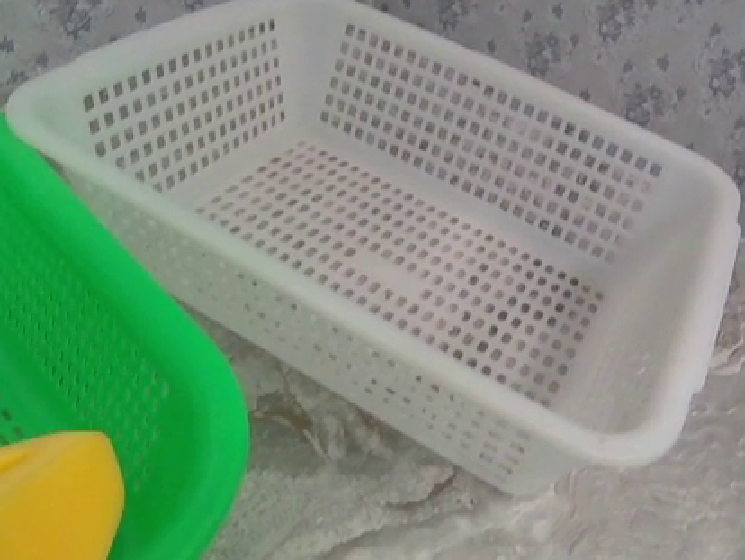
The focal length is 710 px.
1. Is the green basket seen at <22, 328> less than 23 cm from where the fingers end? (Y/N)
N
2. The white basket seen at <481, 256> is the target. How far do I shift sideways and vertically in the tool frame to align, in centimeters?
1.1 cm right and 16.7 cm down
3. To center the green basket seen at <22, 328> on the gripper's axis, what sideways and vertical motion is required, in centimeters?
21.0 cm left and 12.3 cm down
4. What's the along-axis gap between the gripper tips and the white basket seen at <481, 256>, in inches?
13.9 in
